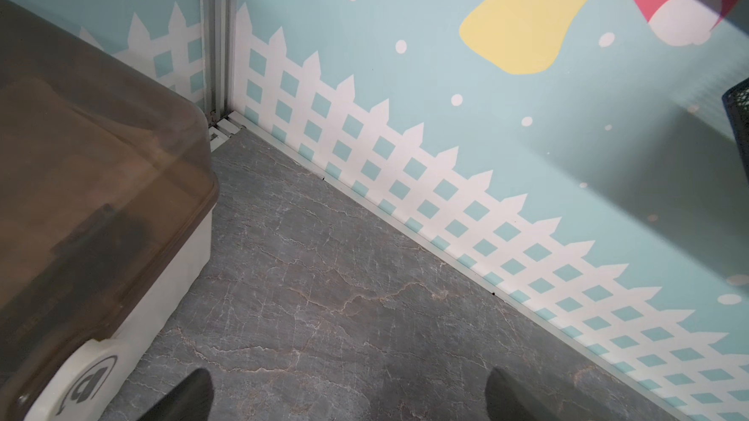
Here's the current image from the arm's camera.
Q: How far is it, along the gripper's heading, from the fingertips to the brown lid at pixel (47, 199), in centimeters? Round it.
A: 6
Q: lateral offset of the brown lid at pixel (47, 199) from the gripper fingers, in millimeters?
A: left 142
